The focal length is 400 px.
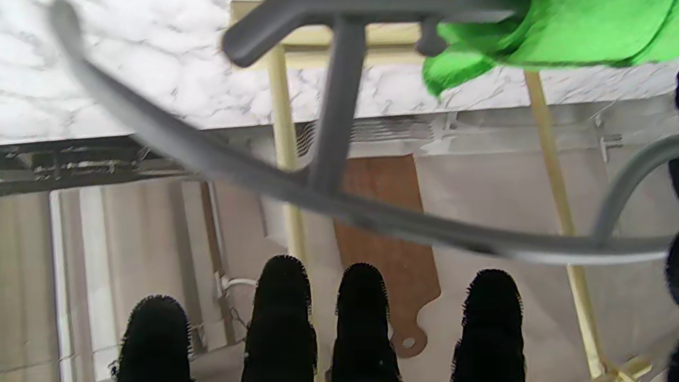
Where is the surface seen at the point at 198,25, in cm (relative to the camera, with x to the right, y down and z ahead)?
(-10.5, -12.4, 31.1)

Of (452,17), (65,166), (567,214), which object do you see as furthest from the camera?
(65,166)

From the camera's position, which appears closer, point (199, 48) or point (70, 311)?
point (199, 48)

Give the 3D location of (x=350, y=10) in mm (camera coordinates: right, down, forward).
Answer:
(3, -48, 108)

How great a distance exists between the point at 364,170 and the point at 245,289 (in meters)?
0.246

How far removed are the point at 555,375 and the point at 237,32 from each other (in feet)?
2.501

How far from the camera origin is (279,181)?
0.108 metres

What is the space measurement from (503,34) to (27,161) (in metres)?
0.553

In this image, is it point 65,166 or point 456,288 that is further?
point 456,288

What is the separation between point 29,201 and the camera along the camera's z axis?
485 mm

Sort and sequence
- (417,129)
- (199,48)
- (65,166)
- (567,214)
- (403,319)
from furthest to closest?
(417,129), (403,319), (65,166), (567,214), (199,48)

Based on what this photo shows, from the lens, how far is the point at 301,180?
0.110m

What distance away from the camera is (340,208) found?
0.113 m

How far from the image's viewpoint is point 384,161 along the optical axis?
2.083 feet

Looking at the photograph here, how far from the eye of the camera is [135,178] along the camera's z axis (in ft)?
1.722

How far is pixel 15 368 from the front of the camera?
43.9 cm

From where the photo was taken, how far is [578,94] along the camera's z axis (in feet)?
2.328

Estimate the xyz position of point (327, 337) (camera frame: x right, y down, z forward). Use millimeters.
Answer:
(-15, 199, 537)

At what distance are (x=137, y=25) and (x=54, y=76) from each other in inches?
4.01

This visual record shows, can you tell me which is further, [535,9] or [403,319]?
[403,319]

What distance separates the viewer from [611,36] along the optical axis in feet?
0.443

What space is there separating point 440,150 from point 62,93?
0.521 meters

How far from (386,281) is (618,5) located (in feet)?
1.642
